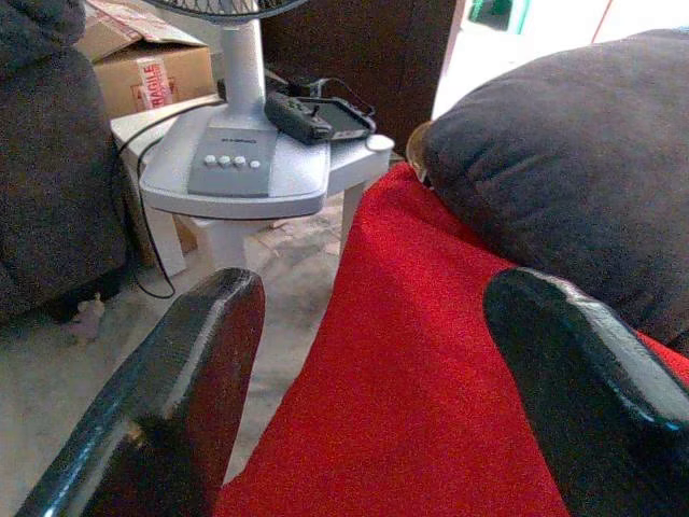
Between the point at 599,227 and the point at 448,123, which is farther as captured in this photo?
the point at 448,123

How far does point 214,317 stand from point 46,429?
82.5 centimetres

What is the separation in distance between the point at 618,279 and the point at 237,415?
0.27m

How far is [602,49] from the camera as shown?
0.40 metres

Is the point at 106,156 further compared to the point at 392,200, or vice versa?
the point at 106,156

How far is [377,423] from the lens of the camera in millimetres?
334

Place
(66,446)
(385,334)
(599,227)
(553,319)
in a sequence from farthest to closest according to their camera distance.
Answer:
(385,334)
(599,227)
(553,319)
(66,446)

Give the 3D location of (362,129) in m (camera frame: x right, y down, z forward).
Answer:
(0.026, -0.201, 0.696)

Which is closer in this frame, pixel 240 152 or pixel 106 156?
pixel 240 152

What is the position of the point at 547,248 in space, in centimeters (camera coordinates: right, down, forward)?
(13.7, -0.5, 29.5)

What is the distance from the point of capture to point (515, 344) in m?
0.09

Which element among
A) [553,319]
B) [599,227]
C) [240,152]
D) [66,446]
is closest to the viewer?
[66,446]

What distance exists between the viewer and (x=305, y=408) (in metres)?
0.41

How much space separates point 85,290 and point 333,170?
0.54 m

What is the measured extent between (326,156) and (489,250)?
0.34 m

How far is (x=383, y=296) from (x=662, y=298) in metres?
0.18

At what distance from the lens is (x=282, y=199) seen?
0.54 metres

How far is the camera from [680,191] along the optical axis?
0.919 feet

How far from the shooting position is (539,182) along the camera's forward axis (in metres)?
0.29

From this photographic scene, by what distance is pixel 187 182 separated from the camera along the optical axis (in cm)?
54.1

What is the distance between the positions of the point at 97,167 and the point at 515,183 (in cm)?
66.8

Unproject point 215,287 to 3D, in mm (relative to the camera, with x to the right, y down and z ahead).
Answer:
(-26, 6, 86)

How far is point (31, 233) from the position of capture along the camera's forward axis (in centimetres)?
68.0
